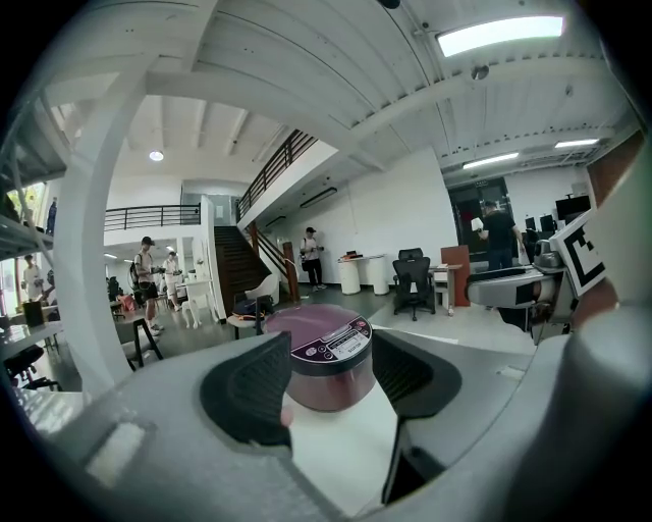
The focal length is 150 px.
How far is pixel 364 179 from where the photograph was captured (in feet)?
10.09

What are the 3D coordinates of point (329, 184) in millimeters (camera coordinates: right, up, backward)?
(27, 1687, -3407)

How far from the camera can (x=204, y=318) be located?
2.36 metres

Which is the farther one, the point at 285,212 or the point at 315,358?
the point at 285,212

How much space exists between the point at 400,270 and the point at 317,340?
208.8cm

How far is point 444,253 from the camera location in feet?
7.13

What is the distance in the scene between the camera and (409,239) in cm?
263.7

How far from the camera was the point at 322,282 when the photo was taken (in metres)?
4.29

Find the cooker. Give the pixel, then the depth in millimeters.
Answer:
(328, 358), 259 millimeters

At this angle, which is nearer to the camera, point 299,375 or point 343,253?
point 299,375

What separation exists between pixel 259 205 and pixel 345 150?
2875 millimetres

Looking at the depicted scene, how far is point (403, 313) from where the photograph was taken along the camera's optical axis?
2.34 metres

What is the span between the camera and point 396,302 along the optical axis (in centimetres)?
244.9

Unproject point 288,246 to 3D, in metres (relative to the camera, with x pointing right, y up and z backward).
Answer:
(-0.845, 0.206, -3.209)

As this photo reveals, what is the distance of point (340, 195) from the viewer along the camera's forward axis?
3.54 meters

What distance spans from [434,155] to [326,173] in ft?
6.83

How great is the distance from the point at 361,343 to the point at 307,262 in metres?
3.79

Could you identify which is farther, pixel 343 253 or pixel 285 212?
pixel 285 212
